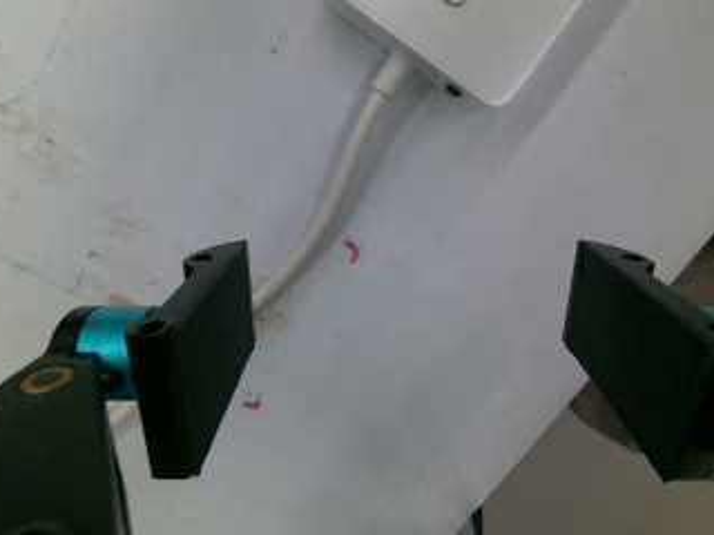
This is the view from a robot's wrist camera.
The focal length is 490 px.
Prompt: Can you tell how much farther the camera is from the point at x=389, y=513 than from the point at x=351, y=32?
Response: Just about 71 mm.

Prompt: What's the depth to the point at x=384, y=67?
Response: Maybe 193 mm.

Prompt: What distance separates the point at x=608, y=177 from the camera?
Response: It's about 224 mm away.

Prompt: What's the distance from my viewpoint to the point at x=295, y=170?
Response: That's 218 mm.

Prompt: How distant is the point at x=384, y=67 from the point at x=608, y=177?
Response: About 117 mm.

